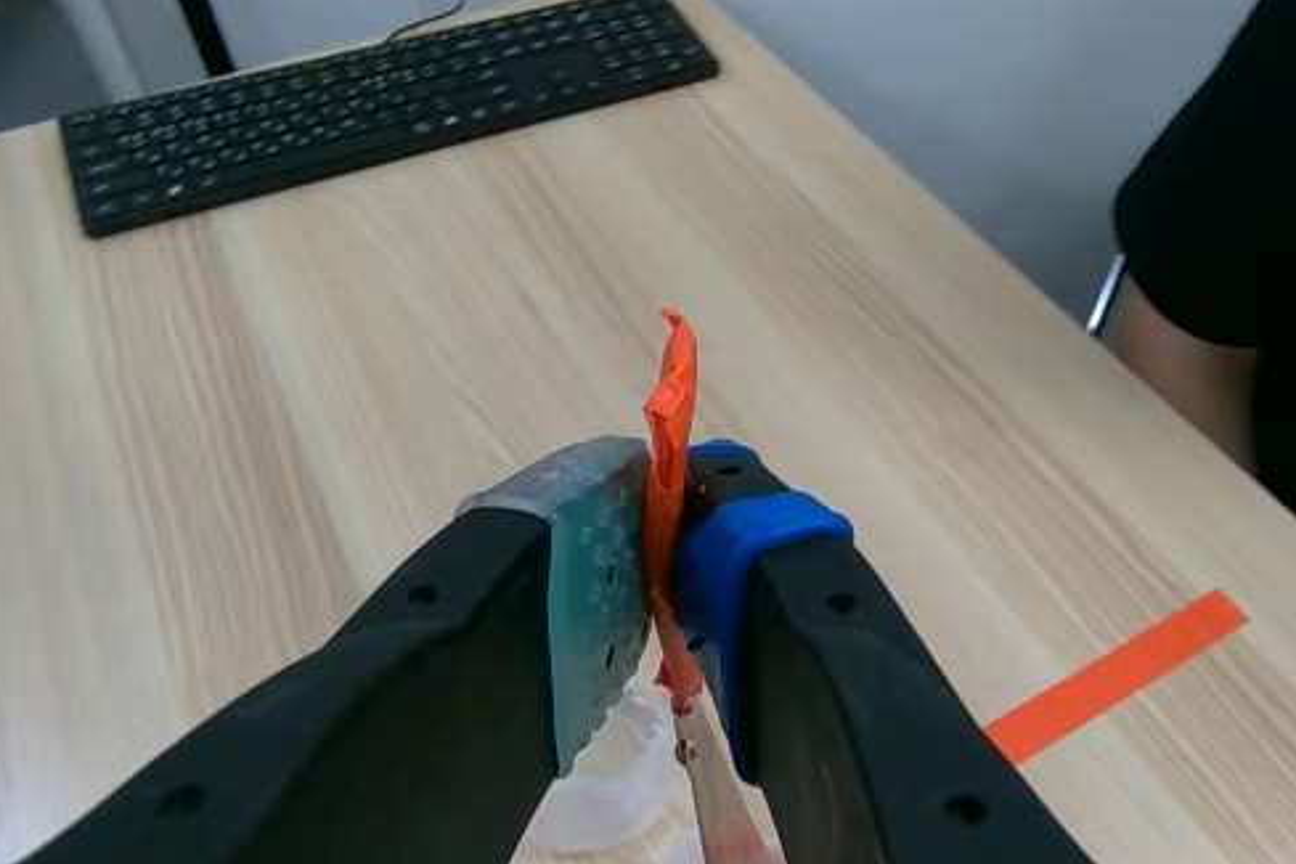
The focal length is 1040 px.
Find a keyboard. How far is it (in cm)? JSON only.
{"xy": [375, 91], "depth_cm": 69.5}
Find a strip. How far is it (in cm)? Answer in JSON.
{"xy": [1117, 674], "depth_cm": 45.0}
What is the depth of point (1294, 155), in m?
0.50
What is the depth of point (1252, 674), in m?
0.45
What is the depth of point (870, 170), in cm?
68.3
